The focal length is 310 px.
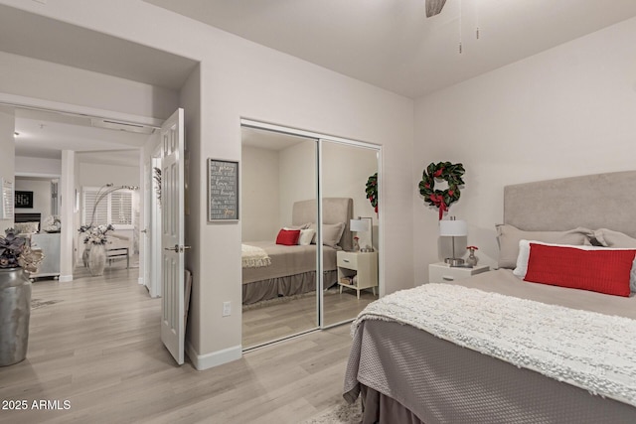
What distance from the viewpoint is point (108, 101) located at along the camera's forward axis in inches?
108

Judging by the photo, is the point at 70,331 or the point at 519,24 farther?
the point at 70,331

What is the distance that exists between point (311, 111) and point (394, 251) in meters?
1.97

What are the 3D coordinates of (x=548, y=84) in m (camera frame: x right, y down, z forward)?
(2.20, -1.22, 3.00)

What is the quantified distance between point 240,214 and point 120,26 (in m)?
1.60

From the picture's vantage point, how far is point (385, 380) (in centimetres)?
167

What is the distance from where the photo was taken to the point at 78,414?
1.92m

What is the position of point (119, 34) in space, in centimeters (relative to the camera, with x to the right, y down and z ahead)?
(-138, -124, 218)

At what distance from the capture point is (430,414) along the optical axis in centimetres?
142

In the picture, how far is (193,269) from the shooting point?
2613 millimetres

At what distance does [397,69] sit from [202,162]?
7.38 feet

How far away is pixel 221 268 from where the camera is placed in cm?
258

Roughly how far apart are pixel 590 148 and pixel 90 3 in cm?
406

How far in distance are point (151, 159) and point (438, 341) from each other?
189 inches

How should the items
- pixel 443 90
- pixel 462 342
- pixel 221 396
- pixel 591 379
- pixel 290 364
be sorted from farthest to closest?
pixel 443 90, pixel 290 364, pixel 221 396, pixel 462 342, pixel 591 379

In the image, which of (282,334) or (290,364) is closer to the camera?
(290,364)

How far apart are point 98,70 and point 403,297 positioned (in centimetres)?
302

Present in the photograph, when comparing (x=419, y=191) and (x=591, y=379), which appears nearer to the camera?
(x=591, y=379)

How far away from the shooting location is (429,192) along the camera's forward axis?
3.76 metres

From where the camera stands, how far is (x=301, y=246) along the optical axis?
3.27 meters

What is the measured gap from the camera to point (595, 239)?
249cm

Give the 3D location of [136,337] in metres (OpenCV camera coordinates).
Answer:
(-1.82, 1.25, 3.13)

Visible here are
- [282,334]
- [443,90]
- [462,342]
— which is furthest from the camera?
[443,90]
